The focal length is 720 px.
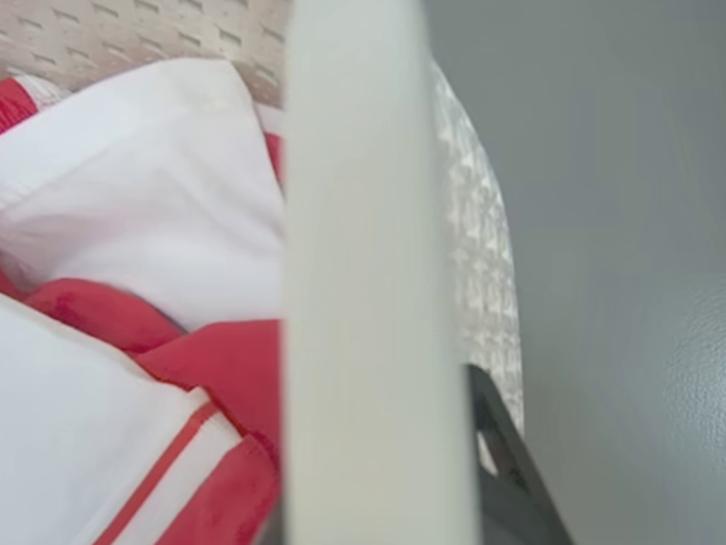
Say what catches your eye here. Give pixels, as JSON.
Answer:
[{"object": "white handle bar", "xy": [363, 389]}]

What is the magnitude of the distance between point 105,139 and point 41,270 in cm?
4.3

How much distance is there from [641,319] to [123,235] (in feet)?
0.48

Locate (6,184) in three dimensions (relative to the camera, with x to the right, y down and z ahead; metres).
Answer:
(-0.091, -0.023, 0.188)

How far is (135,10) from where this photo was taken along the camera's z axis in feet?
0.60

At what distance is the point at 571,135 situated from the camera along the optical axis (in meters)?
0.21

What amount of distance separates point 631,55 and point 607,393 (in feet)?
0.33

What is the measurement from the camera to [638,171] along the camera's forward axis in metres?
0.21

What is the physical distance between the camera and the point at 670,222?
200 millimetres

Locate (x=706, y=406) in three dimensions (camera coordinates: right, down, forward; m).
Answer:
(0.098, 0.038, 0.194)

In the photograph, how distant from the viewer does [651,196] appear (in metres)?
0.20

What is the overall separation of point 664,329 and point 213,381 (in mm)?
126

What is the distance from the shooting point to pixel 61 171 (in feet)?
0.61

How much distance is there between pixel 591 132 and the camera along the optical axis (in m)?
0.21

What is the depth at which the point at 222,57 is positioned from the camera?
0.19 metres
